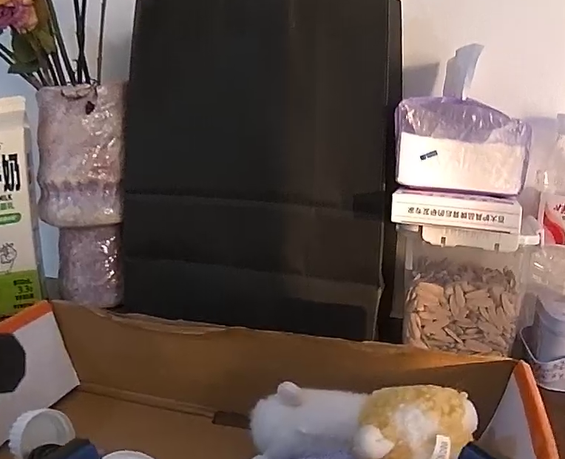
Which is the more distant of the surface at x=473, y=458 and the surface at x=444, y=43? Ranking the surface at x=473, y=458 and the surface at x=444, y=43 by depth, the farther comes out as the surface at x=444, y=43.
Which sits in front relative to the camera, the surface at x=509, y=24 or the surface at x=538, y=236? When the surface at x=509, y=24 and the surface at x=538, y=236 are compared by distance to the camera, the closer is the surface at x=538, y=236.
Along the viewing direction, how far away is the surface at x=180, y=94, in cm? The surface at x=180, y=94 lies at roughly 49.5 centimetres from the camera.
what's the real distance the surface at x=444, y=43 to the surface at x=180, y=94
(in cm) The surface at x=444, y=43 and the surface at x=180, y=94 sit about 26.1 centimetres from each other.
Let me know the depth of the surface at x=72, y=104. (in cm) From where the picture was taken, the surface at x=72, y=104 is about 51.2 centimetres away.
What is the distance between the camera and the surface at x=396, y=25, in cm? Looking through the camera, the surface at x=396, y=25 is about 43.4 centimetres away.
